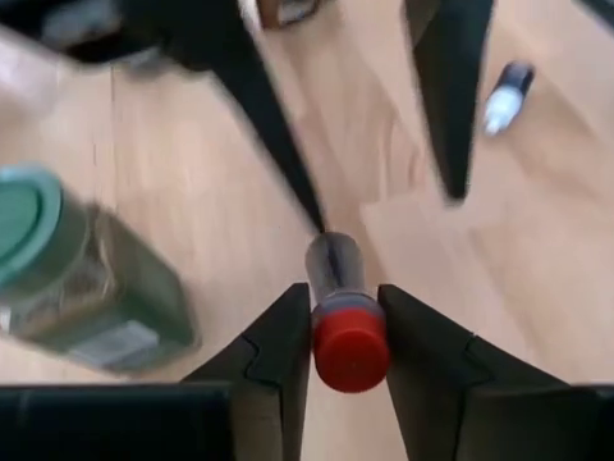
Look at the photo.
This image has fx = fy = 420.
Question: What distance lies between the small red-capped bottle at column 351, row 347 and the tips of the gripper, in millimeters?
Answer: 26 mm

